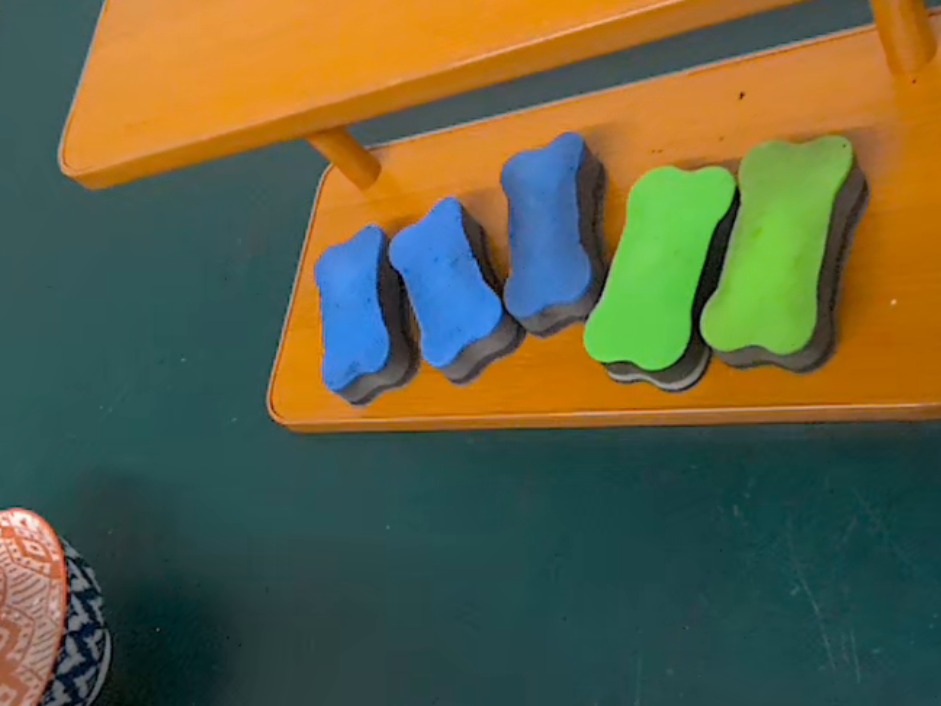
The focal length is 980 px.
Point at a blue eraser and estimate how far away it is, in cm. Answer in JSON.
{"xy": [548, 176], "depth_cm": 37.7}
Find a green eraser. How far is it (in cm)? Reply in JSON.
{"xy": [799, 182], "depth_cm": 31.9}
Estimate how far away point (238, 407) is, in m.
0.485
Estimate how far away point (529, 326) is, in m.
0.375
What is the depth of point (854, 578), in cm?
29.6
